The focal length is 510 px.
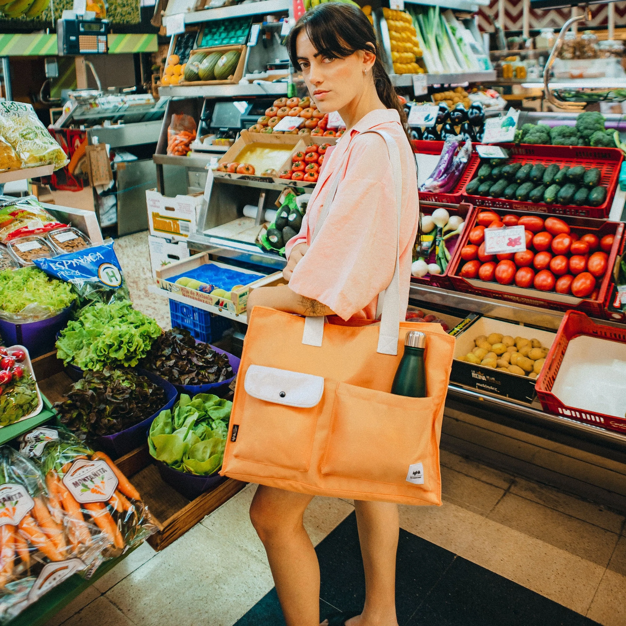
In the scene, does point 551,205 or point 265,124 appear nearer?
point 551,205

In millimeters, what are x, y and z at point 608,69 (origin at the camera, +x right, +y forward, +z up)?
(2652, 4625, 2184)

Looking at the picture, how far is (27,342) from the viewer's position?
2.23 m

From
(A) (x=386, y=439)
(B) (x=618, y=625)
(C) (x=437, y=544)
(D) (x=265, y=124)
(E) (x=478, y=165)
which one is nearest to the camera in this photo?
(A) (x=386, y=439)

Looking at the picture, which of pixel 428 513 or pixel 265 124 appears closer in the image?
pixel 428 513

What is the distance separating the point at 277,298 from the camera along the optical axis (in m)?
1.34

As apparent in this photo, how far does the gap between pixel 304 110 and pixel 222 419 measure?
274 centimetres

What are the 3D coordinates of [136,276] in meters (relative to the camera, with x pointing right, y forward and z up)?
(-1.91, 5.55, 0.39)

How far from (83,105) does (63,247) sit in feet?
16.9

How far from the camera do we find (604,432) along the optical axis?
2039 mm

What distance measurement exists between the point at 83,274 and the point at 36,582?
1.46 metres

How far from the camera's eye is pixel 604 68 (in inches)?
182

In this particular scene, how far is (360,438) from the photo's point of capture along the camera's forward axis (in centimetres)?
127

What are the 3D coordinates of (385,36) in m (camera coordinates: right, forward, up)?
(0.62, 4.34, 2.33)

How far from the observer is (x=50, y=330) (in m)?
2.27

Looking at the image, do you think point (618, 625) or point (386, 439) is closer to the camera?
point (386, 439)

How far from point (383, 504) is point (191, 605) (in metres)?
0.96

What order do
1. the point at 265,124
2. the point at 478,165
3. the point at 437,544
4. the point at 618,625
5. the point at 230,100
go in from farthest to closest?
1. the point at 230,100
2. the point at 265,124
3. the point at 478,165
4. the point at 437,544
5. the point at 618,625

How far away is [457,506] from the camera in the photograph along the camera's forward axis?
2514 mm

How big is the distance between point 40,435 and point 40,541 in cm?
43

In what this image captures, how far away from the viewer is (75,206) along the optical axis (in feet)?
22.0

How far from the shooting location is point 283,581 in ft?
5.01

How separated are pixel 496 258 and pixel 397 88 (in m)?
2.49
